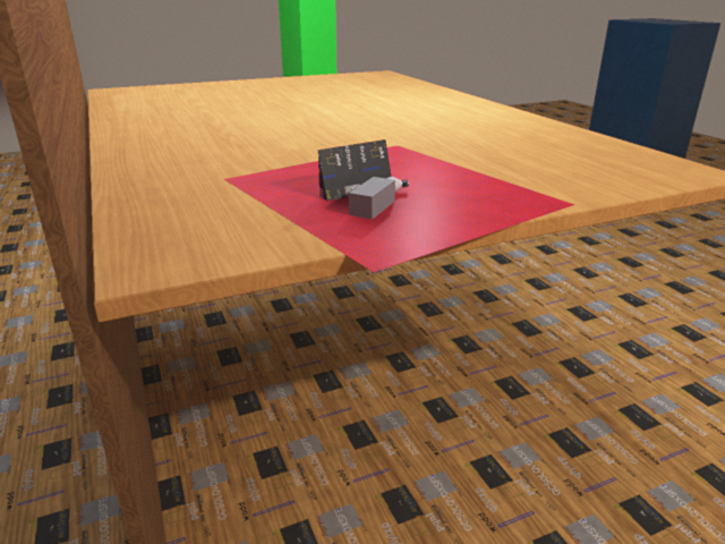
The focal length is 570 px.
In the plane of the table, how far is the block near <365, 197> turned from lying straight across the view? 64°
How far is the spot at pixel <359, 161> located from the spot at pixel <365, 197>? 136 millimeters
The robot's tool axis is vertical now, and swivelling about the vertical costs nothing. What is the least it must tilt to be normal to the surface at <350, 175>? 71°
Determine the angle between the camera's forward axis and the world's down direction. 63°
